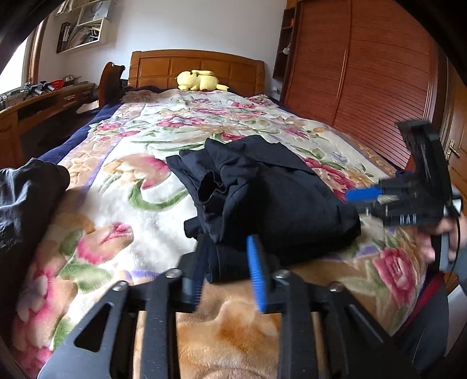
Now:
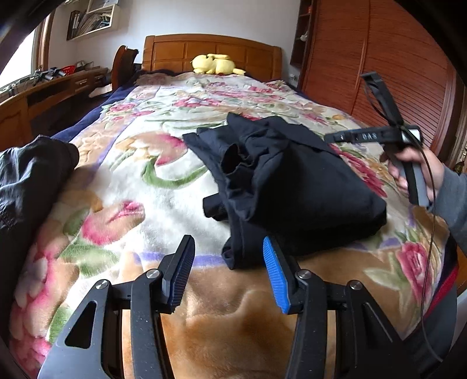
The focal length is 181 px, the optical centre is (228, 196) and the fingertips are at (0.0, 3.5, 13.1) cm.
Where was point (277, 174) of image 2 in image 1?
[242, 204]
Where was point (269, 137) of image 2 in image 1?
[240, 166]
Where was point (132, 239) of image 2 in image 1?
[123, 258]
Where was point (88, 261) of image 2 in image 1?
[85, 279]
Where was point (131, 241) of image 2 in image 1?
[122, 261]
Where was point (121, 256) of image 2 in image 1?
[114, 274]
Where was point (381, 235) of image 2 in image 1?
[357, 244]
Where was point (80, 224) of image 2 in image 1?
[75, 245]
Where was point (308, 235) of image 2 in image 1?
[279, 251]
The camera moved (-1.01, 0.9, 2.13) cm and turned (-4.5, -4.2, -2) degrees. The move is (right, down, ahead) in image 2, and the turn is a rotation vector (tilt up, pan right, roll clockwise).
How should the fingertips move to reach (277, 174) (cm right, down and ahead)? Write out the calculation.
Match in image 1: (242, 204)
Lens distortion: too large to triangulate
Depth by eye ~ 12.4 cm
Right of the camera = (x - centre x) * depth / focal length = (277 - 228) * 12.4 / 181 = 3.4 cm
Down from the camera = (y - centre y) * depth / focal length = (174 - 196) * 12.4 / 181 = -1.5 cm
Offset = (right, down, depth) - fingertips = (3.4, -1.5, 12.4) - (0.0, 3.5, 13.1) = (3.4, -5.0, -0.7) cm
Between the fingers? no
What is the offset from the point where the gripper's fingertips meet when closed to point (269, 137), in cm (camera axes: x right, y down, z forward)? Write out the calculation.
Match in image 1: (240, 166)
Lens distortion: too large to triangulate
Depth by eye ~ 14.9 cm
Right of the camera ~ 3.5 cm
Down from the camera ~ -5.1 cm
Offset = (right, down, depth) - fingertips = (3.5, -5.1, 14.9) - (0.0, 3.5, 13.1) = (3.5, -8.6, 1.8) cm
Between the fingers? no
